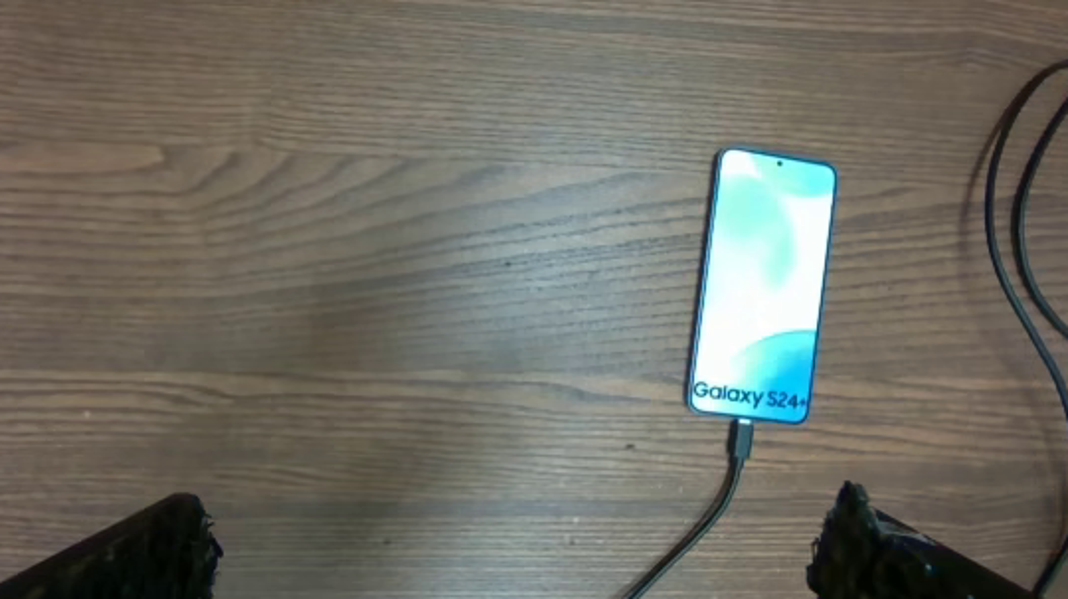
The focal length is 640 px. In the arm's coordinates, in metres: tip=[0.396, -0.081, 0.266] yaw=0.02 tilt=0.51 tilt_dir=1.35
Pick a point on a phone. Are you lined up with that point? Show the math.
Phone: pixel (764, 275)
Spot straight below the gripper: (458, 382)
Offset right in the image ≈ 0.179 m
Offset up in the image ≈ 0.064 m
Image right, in the arm's axes = (cos(yaw), sin(yaw)) = (cos(0.02), sin(0.02)) = (1.000, 0.020)
Image up, in the arm's axes = (-sin(yaw), cos(yaw)) = (-0.020, 1.000)
Move = offset right × image right + offset up × image up = 0.179 × (1.000, 0.020) + 0.064 × (-0.020, 1.000) = (0.178, 0.068) m
Target = tip + move = (0.396, -0.081) + (0.178, 0.068) = (0.574, -0.013) m
Length of the move = √(0.178² + 0.068²) = 0.191 m
Lined up (within 0.02 m)? 0.191 ≥ 0.02, so no
